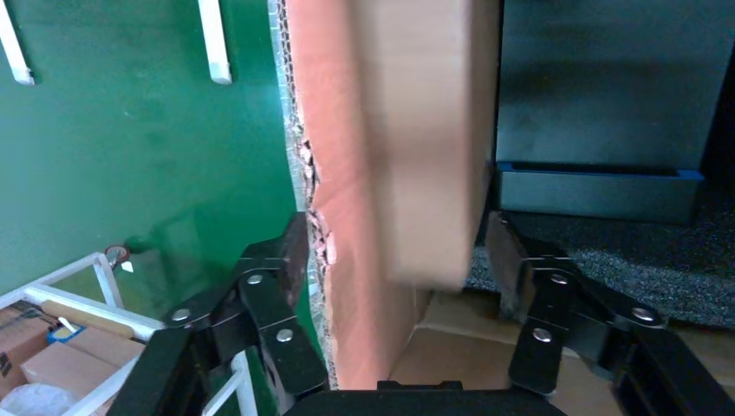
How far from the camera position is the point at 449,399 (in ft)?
0.239

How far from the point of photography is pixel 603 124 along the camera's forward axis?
33.8 cm

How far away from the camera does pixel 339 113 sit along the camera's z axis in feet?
0.596

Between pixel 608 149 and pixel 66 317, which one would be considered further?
pixel 66 317

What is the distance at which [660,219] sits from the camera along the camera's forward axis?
0.320m

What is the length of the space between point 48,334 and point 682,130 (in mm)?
1603

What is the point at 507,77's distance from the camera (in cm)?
35.5

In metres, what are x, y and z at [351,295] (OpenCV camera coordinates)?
(-0.010, 0.047, 0.213)

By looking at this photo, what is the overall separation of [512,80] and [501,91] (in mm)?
14

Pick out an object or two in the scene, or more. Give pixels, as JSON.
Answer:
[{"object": "blurred small box", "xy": [424, 146]}]

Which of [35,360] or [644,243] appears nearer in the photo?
[644,243]

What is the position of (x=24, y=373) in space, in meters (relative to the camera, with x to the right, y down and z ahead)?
(-0.937, 0.438, 1.021)

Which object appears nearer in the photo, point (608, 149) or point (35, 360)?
point (608, 149)

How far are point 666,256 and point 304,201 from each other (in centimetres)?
27.8

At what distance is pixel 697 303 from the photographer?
10.46 inches

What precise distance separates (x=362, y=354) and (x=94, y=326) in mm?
1322

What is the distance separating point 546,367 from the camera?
3.20 inches

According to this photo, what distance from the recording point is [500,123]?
1.223 feet
